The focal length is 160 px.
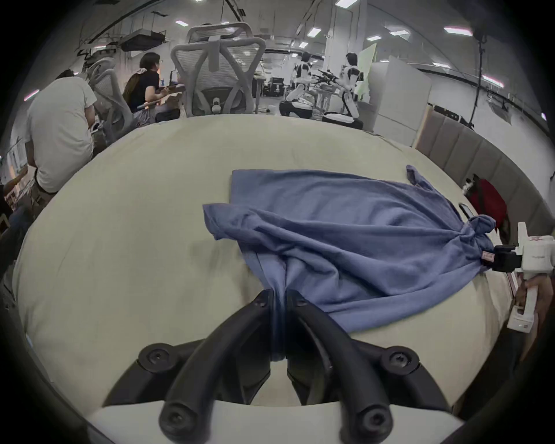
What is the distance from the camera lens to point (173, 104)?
105.9 cm

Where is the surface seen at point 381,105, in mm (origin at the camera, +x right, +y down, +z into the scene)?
(1779, -2020, 1982)

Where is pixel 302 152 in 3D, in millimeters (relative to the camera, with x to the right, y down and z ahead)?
(65, -186, 407)

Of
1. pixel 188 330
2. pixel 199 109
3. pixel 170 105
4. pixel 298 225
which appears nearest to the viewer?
pixel 188 330

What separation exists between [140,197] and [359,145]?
69.4cm

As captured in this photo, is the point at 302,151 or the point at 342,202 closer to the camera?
the point at 342,202

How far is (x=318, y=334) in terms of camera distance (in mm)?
63

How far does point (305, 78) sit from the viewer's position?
2372 mm

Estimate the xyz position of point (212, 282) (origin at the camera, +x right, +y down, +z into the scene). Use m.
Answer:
(-0.066, 0.061, 0.151)

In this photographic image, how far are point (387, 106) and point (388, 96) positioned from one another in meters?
0.184

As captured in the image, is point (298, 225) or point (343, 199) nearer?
point (298, 225)

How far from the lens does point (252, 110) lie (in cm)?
94.6

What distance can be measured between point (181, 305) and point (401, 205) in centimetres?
36.5

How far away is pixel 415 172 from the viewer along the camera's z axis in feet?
1.248

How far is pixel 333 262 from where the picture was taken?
16.1cm

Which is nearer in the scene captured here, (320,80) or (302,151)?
(302,151)

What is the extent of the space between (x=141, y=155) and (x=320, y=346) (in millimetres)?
599

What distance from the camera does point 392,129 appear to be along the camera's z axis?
87.95 inches

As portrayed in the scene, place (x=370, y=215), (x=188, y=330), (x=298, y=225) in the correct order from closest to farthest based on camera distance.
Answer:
(x=188, y=330) → (x=298, y=225) → (x=370, y=215)

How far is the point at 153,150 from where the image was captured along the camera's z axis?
0.392 meters

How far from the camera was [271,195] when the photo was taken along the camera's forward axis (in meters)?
0.233

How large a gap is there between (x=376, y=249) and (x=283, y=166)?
242mm

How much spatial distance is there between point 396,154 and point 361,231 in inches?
26.21
